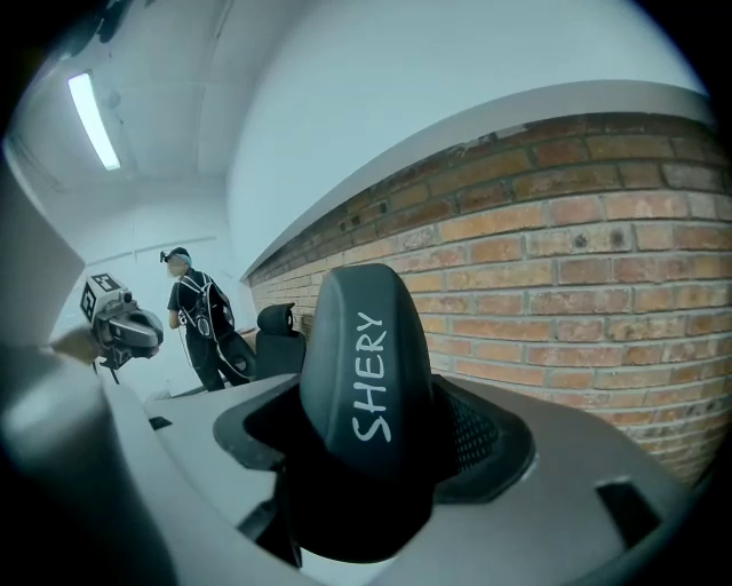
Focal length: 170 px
Need depth of the point at (x=332, y=141) from the camera. Roughly is fine.
Somewhere near 363 millimetres.
If you stretched a string from the point at (x=209, y=250) straight to the point at (x=332, y=141), how long would it be? Roughly is fine.
Around 2733 millimetres.
whats closer to the camera the point at (x=359, y=144) or the point at (x=209, y=250)
The point at (x=359, y=144) is in front.
What's the depth of the point at (x=374, y=153) in this frame? Roughly is fine.
Close to 298 millimetres.
Is the gap between the camera and the point at (x=247, y=278) smaller than 5000 millimetres?
Yes
Not the pixel distance, the real one: how far is the point at (x=374, y=153) from the point at (x=303, y=258)? Roughly is fine.
I get 695 millimetres.
